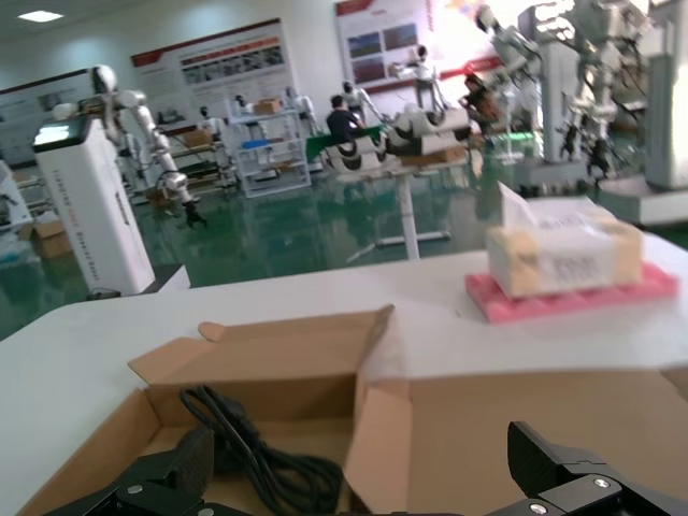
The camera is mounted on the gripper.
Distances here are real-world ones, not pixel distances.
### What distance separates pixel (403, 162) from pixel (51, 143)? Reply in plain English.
Approximately 1.65 metres.

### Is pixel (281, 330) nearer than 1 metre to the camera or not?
yes

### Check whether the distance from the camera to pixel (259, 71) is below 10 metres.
yes

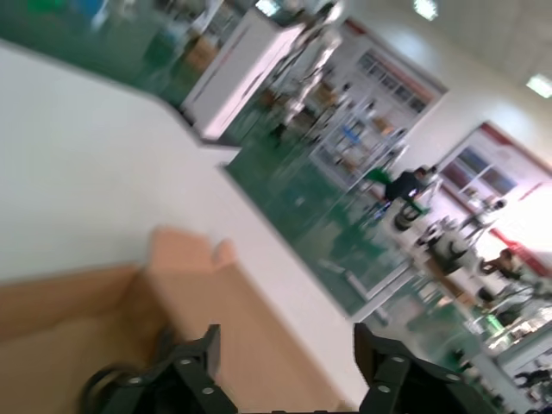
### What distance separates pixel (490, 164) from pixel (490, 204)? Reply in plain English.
Approximately 0.66 metres.

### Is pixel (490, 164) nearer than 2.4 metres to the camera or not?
no

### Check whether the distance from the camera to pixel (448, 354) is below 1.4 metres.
no

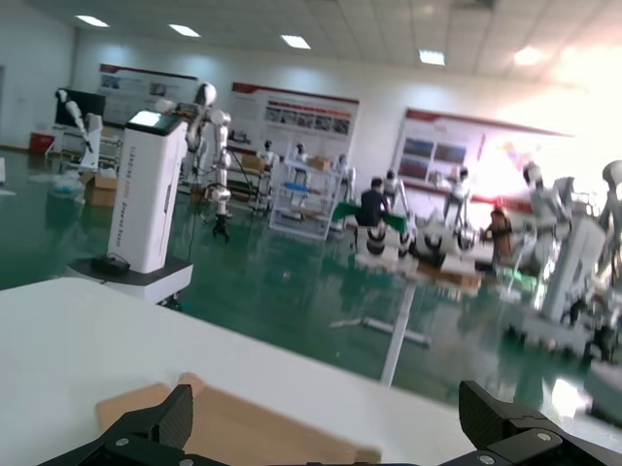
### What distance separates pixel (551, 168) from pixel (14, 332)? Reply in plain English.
Approximately 6.48 metres.

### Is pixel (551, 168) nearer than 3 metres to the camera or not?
no

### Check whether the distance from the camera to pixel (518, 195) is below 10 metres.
yes

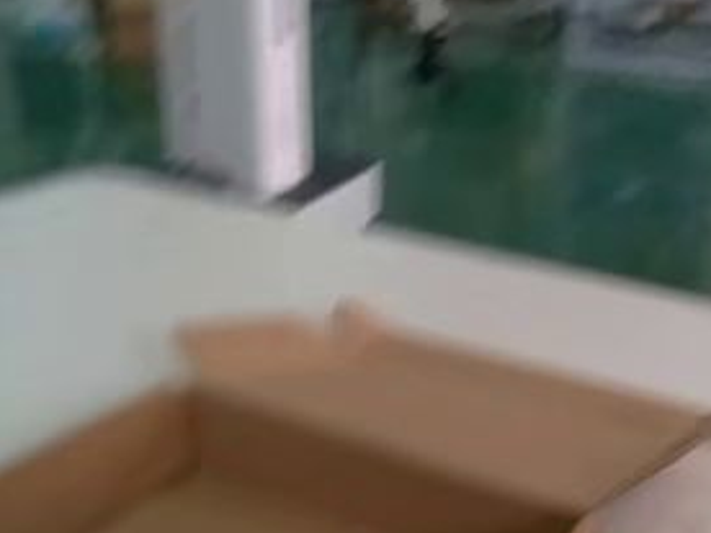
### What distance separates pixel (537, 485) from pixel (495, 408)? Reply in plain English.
Approximately 0.15 metres.

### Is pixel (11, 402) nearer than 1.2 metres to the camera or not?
yes

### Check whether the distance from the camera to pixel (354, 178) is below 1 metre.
no

